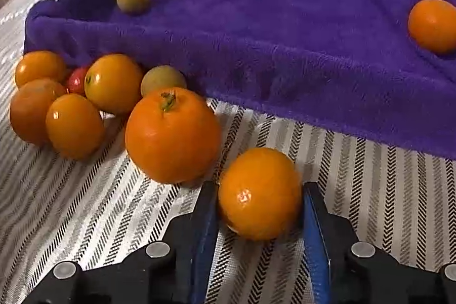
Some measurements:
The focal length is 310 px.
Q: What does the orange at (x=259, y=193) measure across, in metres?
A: About 0.030 m across.
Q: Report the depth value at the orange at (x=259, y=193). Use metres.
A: Its depth is about 0.103 m.
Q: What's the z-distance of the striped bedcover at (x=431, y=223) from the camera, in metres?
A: The depth is 0.115 m.
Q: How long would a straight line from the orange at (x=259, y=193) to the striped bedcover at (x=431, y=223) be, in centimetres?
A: roughly 7.8 cm
